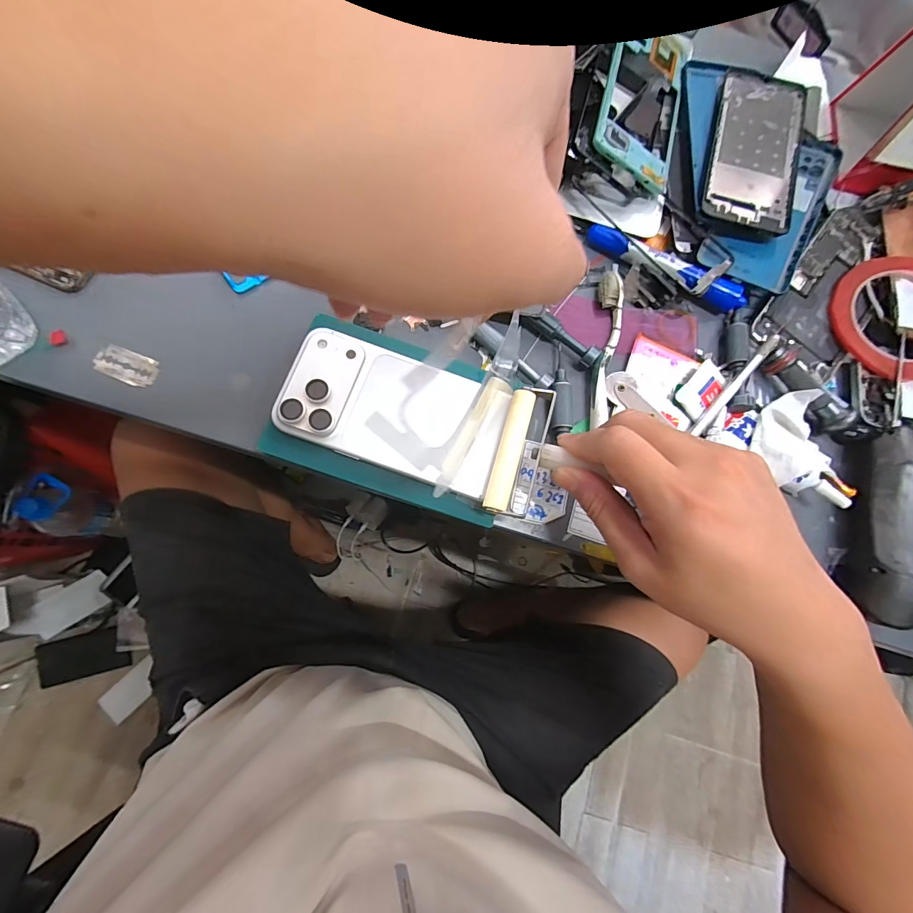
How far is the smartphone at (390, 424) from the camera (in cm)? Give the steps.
Edges: (289, 373), (498, 444)
Actual size parallel to the image plane ≈ 14.9 cm
Size in the image = √((498 − 289)² + (444 − 373)²) = 221 px
Focal length ≈ 410 px
Distance from the camera = focal length × actual size ÷ size in the image = 410 × 14.9 ÷ 221 = 27.6 cm
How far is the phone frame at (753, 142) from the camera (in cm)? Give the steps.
Edges: (768, 78), (742, 227)
Actual size parallel to the image plane ≈ 13.0 cm
Size in the image = √((768 − 742)² + (227 − 78)²) = 151 px
Distance from the camera = focal length × actual size ÷ size in the image = 410 × 13.0 ÷ 151 = 35.3 cm
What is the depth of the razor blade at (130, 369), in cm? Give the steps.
Edges: (94, 356), (157, 378)
Actual size parallel to the image plane ≈ 4.6 cm
Size in the image = √((157 − 94)² + (378 − 356)²) = 67 px
Distance from the camera = focal length × actual size ÷ size in the image = 410 × 4.6 ÷ 67 = 28.1 cm
